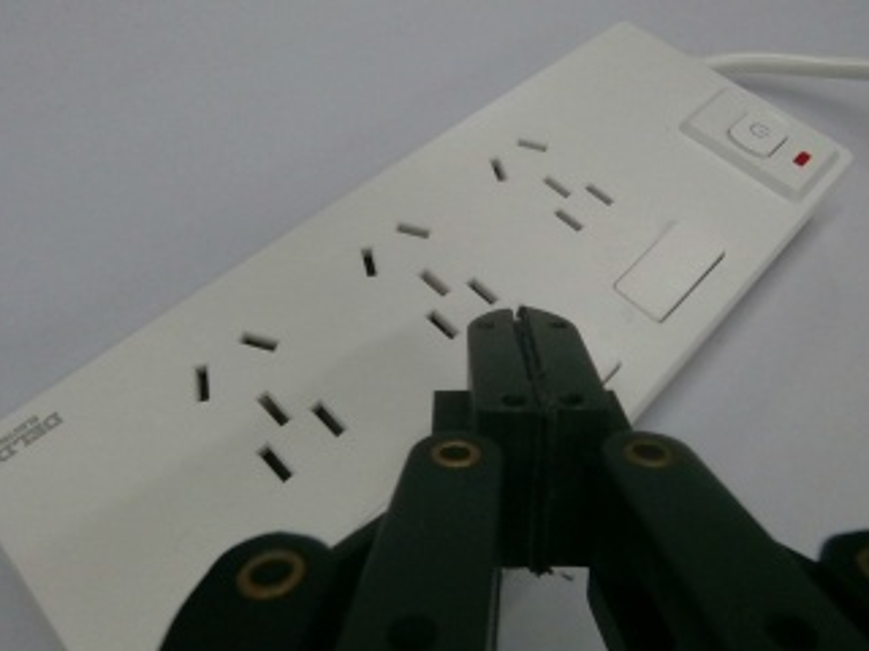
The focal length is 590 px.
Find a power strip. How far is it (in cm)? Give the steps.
Position in the image: (606, 204)
Edge pixels: (35, 595), (786, 118)
Apparent size = √((786 − 35)² + (595 − 118)²) = 890 px
Actual size ≈ 20.7 cm
Distance = focal length × actual size / apparent size = 590 × 20.7 / 890 = 13.7 cm
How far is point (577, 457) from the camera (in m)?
0.079
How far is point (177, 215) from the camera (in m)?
0.168
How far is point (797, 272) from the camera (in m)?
0.174
